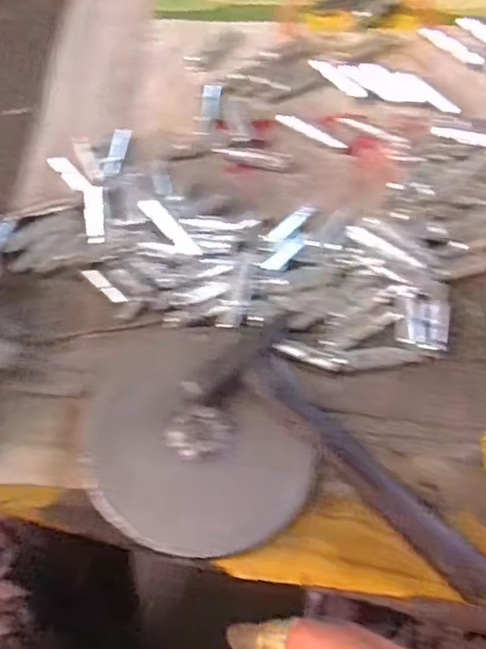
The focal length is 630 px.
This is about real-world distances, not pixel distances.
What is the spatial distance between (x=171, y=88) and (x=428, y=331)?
0.904 ft

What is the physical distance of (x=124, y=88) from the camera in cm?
49.3

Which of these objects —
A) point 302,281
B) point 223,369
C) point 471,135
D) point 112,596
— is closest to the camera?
point 223,369

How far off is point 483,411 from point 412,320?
65mm

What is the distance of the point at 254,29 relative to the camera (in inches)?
20.65

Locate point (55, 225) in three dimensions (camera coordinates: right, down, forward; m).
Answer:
(-0.128, -0.068, 0.414)

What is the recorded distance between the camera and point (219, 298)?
0.387m

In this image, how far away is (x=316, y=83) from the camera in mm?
493

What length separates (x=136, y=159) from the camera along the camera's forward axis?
44.9cm

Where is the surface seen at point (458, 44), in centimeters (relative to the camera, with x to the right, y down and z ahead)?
(17.3, -22.8, 51.4)

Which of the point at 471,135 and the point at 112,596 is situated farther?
the point at 112,596

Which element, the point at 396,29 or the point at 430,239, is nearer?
the point at 430,239

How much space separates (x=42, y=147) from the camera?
0.459 metres

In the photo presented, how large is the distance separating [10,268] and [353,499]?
25.3cm

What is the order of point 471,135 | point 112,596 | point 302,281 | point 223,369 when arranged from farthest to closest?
point 112,596, point 471,135, point 302,281, point 223,369

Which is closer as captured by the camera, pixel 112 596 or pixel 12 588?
pixel 12 588

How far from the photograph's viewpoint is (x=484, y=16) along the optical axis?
0.537 meters

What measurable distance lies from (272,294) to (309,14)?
0.979 ft

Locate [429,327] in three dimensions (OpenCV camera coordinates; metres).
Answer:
(0.111, 0.001, 0.391)

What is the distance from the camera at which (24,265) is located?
0.402 m

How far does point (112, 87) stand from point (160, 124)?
62 mm

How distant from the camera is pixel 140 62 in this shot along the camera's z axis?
0.508 m

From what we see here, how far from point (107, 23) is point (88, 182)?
0.189m
